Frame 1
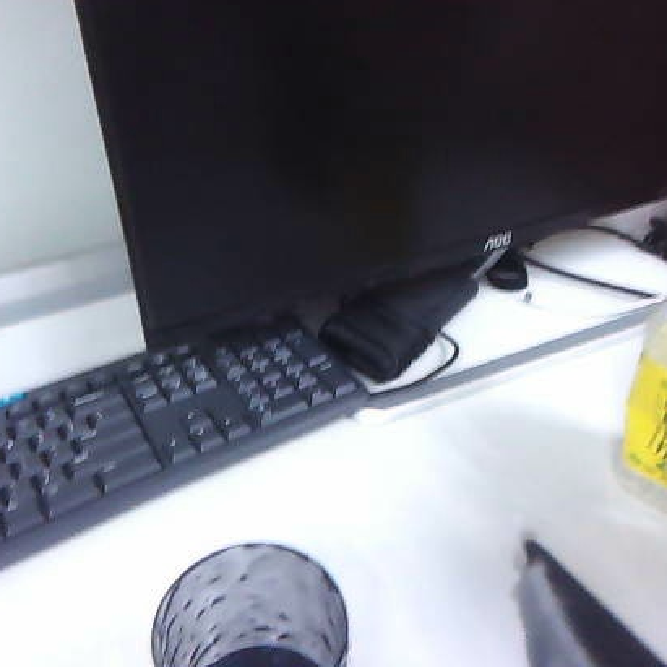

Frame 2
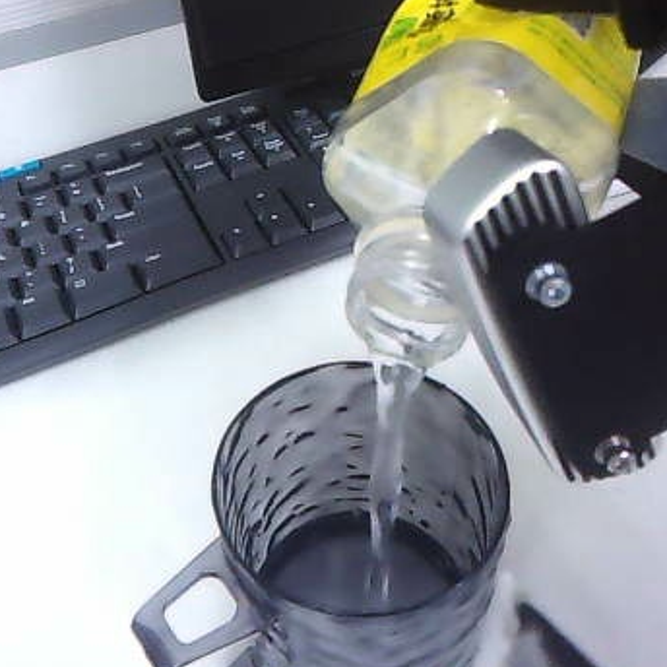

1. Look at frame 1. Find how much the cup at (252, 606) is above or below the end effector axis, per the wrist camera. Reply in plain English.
It's 22.1 cm down.
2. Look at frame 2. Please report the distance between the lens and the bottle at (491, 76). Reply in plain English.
Depth: 19.4 cm.
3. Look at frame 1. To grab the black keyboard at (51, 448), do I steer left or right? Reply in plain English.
Easy: left.
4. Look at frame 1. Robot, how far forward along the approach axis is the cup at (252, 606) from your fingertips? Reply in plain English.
16.3 cm ahead.
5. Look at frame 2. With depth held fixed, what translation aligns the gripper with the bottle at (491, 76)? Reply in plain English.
Move the gripper 6.0 cm right and 2.6 cm up.
